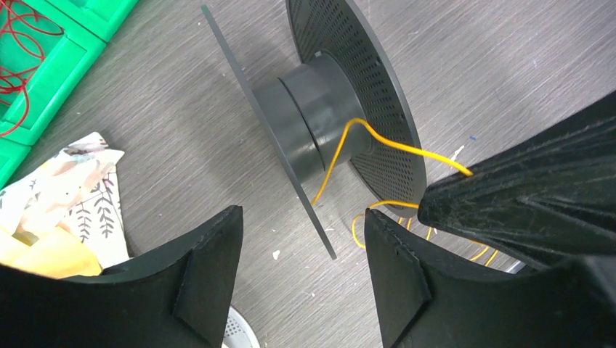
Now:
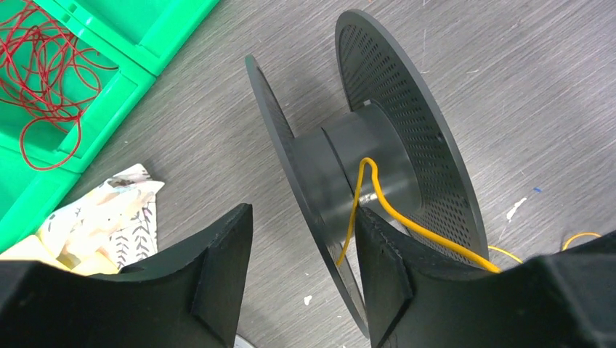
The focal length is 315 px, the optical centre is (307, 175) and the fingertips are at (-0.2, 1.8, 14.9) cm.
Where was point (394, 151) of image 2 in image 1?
[346, 96]
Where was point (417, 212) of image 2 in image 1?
[367, 152]
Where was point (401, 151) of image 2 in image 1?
[352, 96]
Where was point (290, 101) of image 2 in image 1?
[246, 65]
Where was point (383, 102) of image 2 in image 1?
[335, 51]
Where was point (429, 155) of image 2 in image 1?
[377, 98]
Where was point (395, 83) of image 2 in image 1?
[345, 29]
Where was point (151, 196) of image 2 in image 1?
[111, 167]
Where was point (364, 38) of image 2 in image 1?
out of view
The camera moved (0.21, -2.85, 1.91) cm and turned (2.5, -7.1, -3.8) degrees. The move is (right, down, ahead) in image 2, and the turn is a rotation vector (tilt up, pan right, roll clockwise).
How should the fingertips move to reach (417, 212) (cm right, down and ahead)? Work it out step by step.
Match in image 1: (367, 152)
Lens distortion: small
Without the rotation = (367, 152) rotated by (-2.5, 7.1, 3.8) degrees = (409, 171)
Disparity in y = 171 - 212 = -41 px
Pixels from centre = 171 - 175 = -4 px
Depth = (focal length × move down - pixels from centre × move ahead) / disparity = (315 × (-2.85) - (-4) × 1.91) / (-41) = (-897.75 - (-7.64)) / (-41) = -890.11 / (-41) = 21.7 cm
Right of the camera = (x - centre x) × depth / focal length = (417 - 307) × 21.7 / 315 = 7.6 cm
Down from the camera = (y - centre y) × depth / focal length = (212 - 175) × 21.7 / 315 = 2.5 cm
Offset = (right, down, depth) - fingertips = (7.6, 2.5, 21.7) - (-0.2, 1.8, 14.9) = (7.8, 0.7, 6.8) cm
Between the fingers? no
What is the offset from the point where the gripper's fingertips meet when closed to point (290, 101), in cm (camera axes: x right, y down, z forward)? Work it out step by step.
Match in image 1: (246, 65)
Lens distortion: small
Without the rotation = (246, 65) rotated by (-2.5, 7.1, 3.8) degrees = (293, 79)
Disparity in y = 79 - 101 = -22 px
Pixels from centre = 79 - 175 = -96 px
Depth = (focal length × move down - pixels from centre × move ahead) / disparity = (315 × (-2.85) - (-96) × 1.91) / (-22) = (-897.75 - (-183.36)) / (-22) = -714.39 / (-22) = 32.5 cm
Right of the camera = (x - centre x) × depth / focal length = (290 - 307) × 32.5 / 315 = -1.8 cm
Down from the camera = (y - centre y) × depth / focal length = (101 - 175) × 32.5 / 315 = -7.6 cm
Offset = (right, down, depth) - fingertips = (-1.8, -7.6, 32.5) - (-0.2, 1.8, 14.9) = (-1.6, -9.4, 17.6) cm
Between the fingers? no
